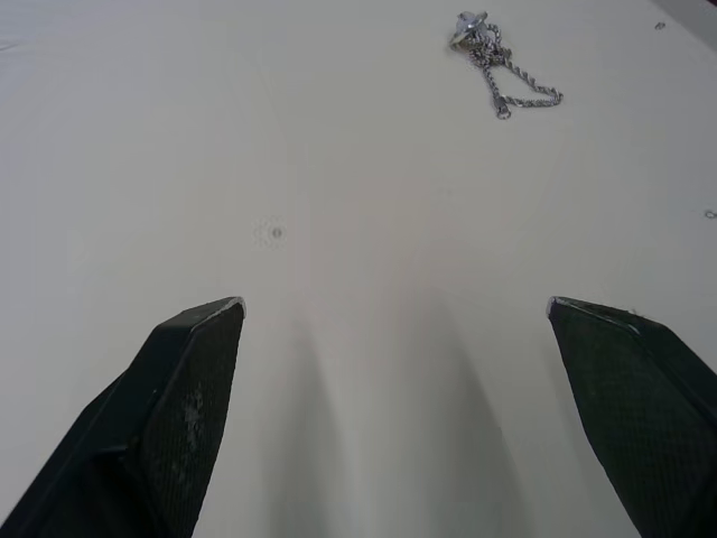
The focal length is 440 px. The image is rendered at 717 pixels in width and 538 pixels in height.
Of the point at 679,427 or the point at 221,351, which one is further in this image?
the point at 221,351

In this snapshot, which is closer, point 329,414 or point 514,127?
point 329,414

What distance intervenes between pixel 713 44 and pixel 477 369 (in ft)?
0.62

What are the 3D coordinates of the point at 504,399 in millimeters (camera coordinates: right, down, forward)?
(43, 38, 128)

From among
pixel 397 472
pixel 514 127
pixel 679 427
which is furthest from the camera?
pixel 514 127

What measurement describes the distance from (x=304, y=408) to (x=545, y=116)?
15.3 centimetres

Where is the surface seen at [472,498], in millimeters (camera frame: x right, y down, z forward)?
(31, 62, 117)

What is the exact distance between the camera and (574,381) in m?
0.09

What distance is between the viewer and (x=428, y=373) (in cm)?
13.5

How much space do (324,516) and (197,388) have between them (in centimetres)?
7.2

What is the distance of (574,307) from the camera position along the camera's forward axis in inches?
3.56

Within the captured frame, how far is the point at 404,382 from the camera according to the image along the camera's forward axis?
135mm

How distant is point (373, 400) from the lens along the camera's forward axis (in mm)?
134

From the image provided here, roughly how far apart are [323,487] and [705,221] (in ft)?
0.50

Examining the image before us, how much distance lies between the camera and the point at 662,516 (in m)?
0.06

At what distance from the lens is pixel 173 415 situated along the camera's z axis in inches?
2.49

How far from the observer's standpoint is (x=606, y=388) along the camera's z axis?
0.08 m

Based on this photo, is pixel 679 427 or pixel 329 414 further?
pixel 329 414

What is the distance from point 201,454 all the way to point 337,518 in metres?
0.07

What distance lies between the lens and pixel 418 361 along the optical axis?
5.41 inches

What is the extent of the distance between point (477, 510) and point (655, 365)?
0.07 m

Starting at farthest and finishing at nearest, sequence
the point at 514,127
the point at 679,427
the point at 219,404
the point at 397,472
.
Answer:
1. the point at 514,127
2. the point at 397,472
3. the point at 219,404
4. the point at 679,427

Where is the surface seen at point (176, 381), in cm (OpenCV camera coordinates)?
(-2.7, 1.7, 6.5)
